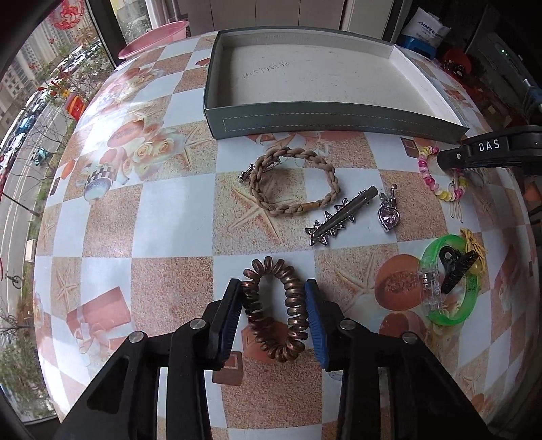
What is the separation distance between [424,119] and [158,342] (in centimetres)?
26.0

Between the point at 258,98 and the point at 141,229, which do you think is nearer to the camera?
the point at 141,229

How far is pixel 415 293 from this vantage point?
126 millimetres

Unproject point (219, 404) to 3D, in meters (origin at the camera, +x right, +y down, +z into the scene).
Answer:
(-0.036, 0.117, 0.102)

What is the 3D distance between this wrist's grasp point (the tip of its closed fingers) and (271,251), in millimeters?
22

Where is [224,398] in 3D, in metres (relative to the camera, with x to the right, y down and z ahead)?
(-0.033, 0.111, 0.104)

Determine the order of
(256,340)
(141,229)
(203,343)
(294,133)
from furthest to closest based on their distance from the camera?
1. (294,133)
2. (141,229)
3. (256,340)
4. (203,343)

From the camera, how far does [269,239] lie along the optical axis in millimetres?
137

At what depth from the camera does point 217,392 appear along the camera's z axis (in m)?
0.105

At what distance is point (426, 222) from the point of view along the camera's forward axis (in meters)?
0.143

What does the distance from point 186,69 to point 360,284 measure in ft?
1.068

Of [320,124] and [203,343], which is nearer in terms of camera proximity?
[203,343]

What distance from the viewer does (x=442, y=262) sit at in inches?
5.19

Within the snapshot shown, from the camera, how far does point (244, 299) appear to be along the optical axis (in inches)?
4.70

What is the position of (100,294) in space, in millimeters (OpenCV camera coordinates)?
(-141, 51, 121)

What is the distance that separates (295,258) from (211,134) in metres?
0.127

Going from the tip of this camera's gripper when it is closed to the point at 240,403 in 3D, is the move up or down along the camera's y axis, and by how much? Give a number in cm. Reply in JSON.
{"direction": "down", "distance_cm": 8.0}

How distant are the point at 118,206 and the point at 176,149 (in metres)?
0.073

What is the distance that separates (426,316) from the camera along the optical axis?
0.392ft

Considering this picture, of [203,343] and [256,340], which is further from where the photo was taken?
[256,340]

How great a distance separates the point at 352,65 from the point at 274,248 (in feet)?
0.890

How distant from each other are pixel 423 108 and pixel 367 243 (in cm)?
22.4

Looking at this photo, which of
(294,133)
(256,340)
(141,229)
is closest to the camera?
(256,340)

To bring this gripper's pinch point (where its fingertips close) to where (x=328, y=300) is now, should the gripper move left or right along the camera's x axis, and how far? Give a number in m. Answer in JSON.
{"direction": "right", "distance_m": 0.036}

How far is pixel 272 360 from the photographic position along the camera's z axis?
0.372ft

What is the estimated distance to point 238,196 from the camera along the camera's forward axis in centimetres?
14.7

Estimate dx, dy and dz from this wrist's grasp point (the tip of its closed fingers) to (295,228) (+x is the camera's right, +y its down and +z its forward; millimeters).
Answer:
(15, -37, 9)
